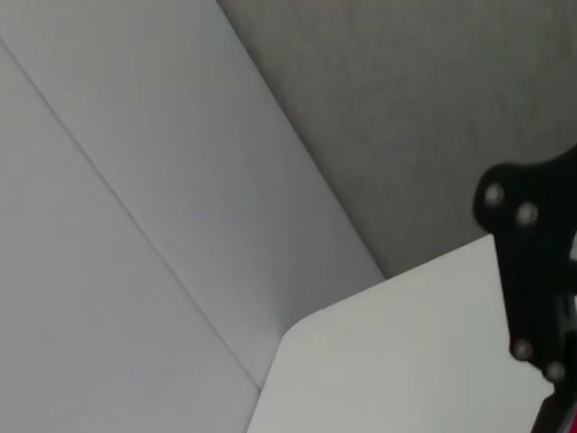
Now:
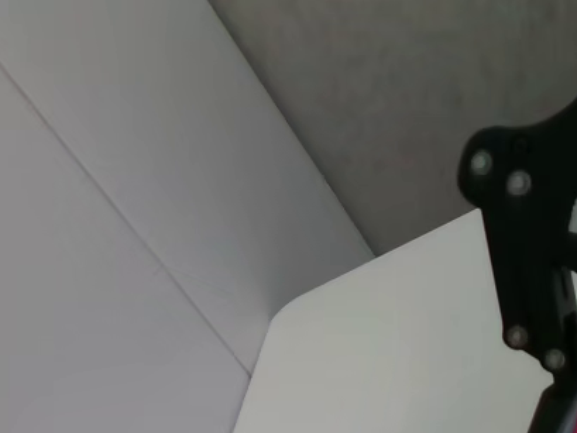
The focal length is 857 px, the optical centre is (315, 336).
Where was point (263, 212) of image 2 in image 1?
[277, 231]
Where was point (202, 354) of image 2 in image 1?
[214, 368]
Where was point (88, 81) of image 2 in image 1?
[114, 99]
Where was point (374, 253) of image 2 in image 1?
[384, 274]
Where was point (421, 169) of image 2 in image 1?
[433, 195]
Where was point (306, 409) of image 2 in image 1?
[314, 425]
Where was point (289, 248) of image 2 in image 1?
[302, 268]
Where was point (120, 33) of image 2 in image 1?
[147, 54]
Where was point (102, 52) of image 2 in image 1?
[129, 72]
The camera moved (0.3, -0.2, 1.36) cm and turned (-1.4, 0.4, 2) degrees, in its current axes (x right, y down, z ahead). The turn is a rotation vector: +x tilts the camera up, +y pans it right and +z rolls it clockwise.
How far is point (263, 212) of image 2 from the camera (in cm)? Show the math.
Same point in image 1: (277, 231)
Lens distortion: small
Without the rotation = (277, 231) rotated by (1.4, -0.4, -2) degrees = (267, 211)
Shift in x = 267 − 263 = 4 px, too small to triangulate
Depth ≈ 72.0 cm
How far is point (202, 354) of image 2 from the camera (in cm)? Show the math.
Same point in image 1: (214, 368)
Lens distortion: small
Without the rotation = (214, 368) rotated by (1.4, -0.4, -2) degrees = (209, 351)
Shift in x = 209 − 202 = 7 px, too small to triangulate
Depth ≈ 59.1 cm
